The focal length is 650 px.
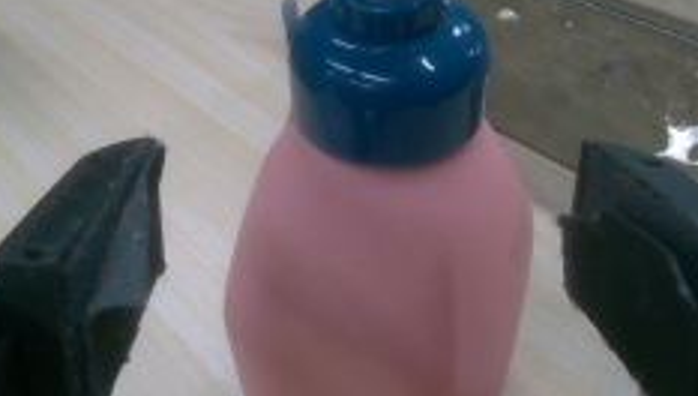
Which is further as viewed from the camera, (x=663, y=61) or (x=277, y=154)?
(x=663, y=61)

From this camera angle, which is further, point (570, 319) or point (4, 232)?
point (4, 232)

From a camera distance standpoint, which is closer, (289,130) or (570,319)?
(289,130)

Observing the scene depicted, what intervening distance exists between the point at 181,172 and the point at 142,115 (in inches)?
1.93

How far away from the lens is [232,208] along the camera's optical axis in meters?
0.27

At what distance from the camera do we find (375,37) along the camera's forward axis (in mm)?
110

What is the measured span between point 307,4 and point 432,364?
0.29 m

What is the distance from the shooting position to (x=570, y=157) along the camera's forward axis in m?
0.27

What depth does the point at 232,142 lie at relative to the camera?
0.30 metres

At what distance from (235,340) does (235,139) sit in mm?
157

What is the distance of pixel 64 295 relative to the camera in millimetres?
65

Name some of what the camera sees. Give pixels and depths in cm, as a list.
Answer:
- bottle (381, 286): 13.0 cm

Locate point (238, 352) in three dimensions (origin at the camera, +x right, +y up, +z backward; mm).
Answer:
(-27, -37, -158)

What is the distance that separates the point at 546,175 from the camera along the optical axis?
10.86 inches

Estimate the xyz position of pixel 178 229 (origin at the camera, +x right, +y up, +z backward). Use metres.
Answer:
(-0.069, -0.012, -0.261)

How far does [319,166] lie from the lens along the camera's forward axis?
0.12 meters

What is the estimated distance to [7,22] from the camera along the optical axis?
37.7cm

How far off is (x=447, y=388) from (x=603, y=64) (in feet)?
0.47
